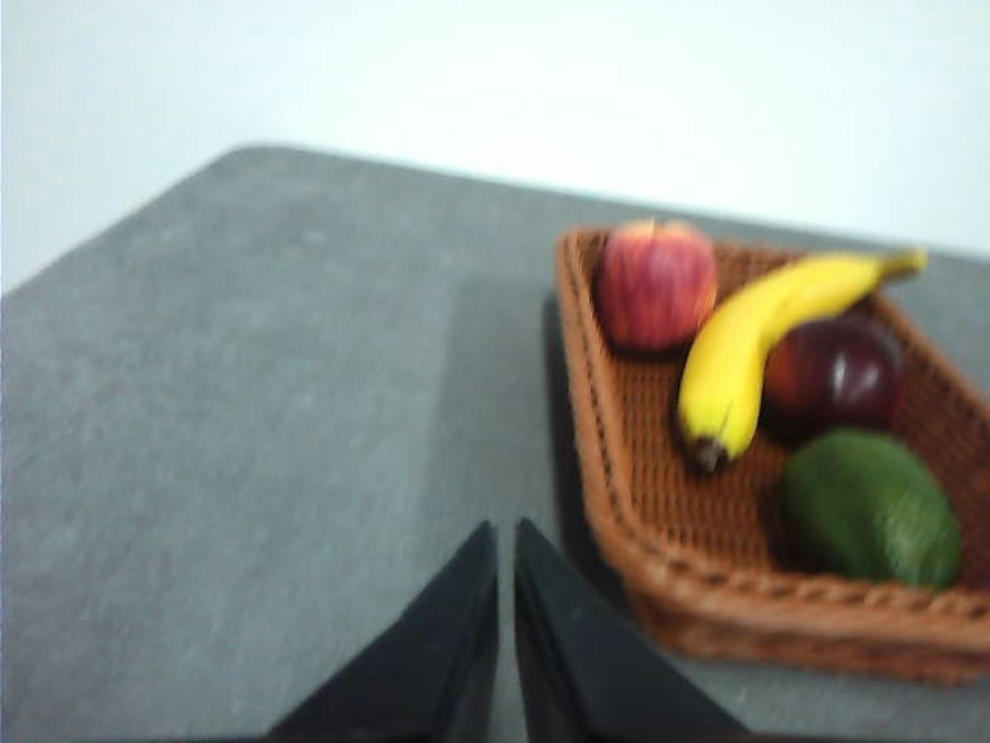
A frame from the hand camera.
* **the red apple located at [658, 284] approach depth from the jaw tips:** 0.267 metres
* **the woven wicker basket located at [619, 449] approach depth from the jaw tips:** 0.127 metres
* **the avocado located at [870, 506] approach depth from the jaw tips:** 0.115 metres
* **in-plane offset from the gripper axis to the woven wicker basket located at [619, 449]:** right 0.040 metres / down 0.046 metres
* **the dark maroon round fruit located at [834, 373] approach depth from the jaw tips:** 0.205 metres
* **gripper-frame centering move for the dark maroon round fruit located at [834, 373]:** right 0.153 metres / down 0.046 metres
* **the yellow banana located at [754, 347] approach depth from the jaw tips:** 0.238 metres
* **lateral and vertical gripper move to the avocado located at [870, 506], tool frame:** right 0.129 metres / down 0.063 metres
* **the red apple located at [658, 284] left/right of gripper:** right
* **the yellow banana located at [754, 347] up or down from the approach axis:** down
